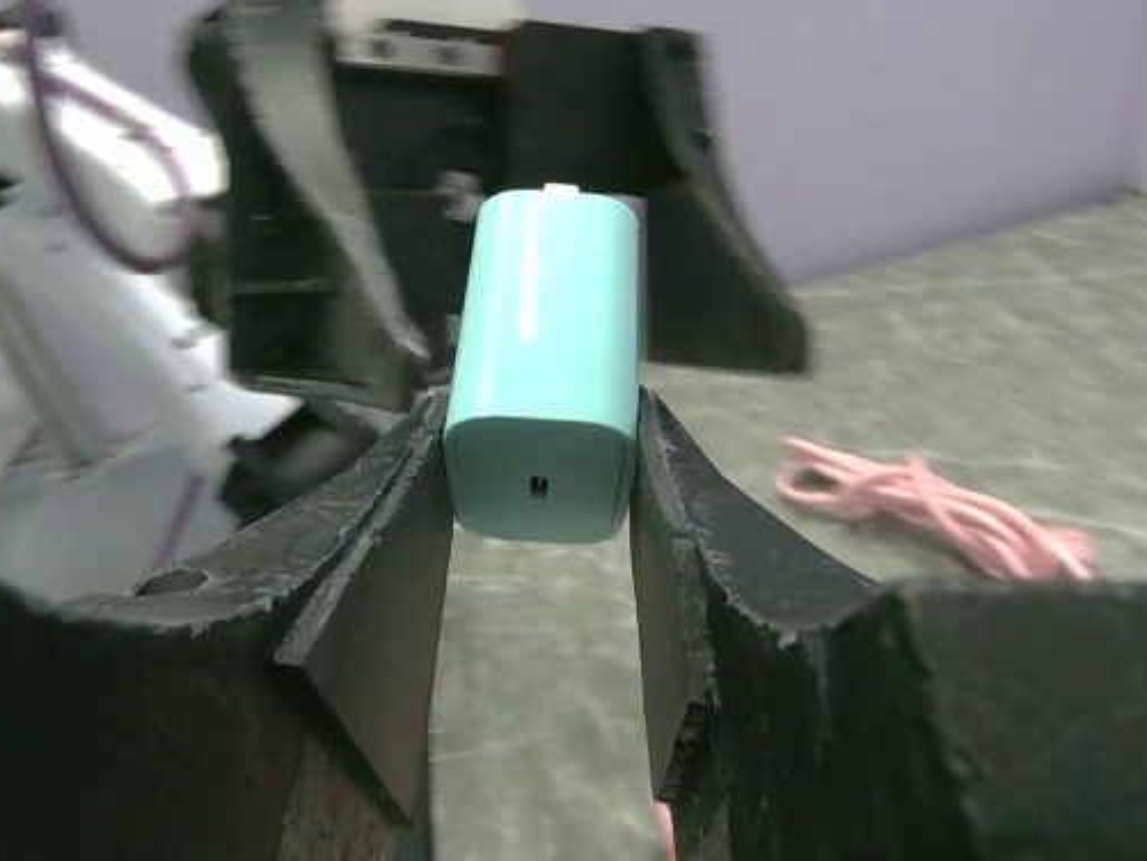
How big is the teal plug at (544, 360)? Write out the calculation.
True size ≈ 5.6 cm
Opposite edges: (536, 540), (552, 185)
Apparent size = sqrt((552 - 536)^2 + (540 - 185)^2) = 355 px
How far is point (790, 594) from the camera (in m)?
0.072
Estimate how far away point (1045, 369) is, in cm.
64.0
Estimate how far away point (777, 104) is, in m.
0.781
